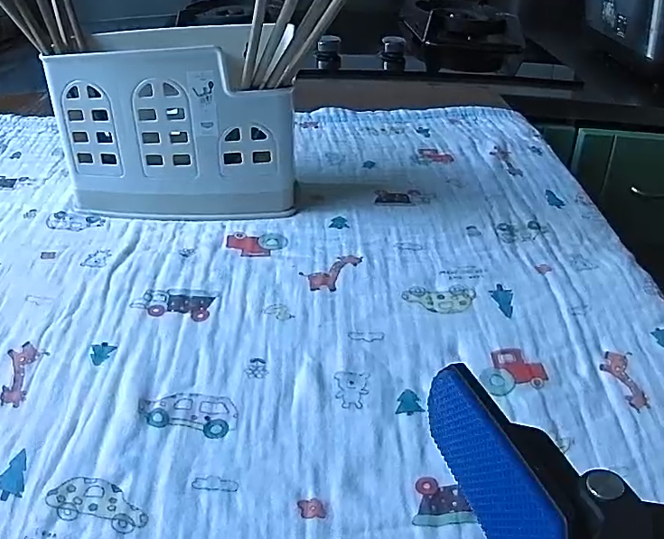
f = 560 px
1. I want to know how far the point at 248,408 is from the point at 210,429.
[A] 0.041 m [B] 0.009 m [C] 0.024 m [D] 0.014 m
C
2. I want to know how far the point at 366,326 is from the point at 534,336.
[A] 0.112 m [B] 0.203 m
A
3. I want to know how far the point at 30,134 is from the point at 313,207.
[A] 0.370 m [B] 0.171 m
A
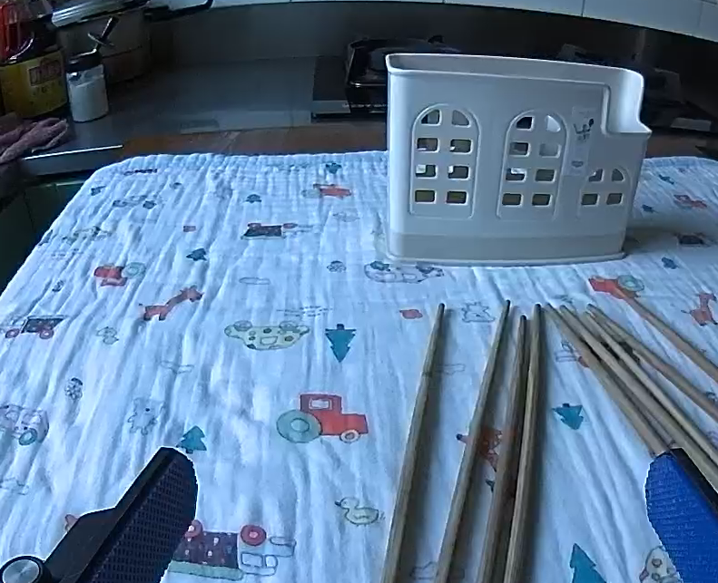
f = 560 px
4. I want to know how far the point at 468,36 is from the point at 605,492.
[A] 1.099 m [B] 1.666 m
A
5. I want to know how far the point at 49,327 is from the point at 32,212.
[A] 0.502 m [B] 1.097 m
A
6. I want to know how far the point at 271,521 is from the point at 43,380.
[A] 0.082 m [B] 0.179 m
B
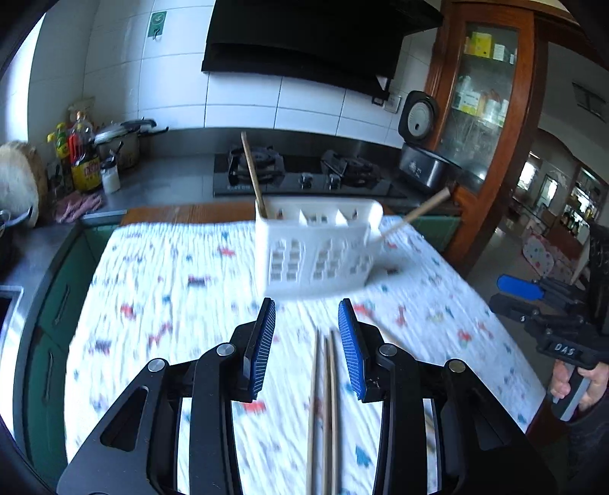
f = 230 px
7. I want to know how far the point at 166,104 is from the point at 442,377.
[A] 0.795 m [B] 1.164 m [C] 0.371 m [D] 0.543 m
B
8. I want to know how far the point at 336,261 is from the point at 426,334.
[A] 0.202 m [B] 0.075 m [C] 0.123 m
A
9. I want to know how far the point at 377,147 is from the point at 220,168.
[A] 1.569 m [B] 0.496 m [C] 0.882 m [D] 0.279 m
C
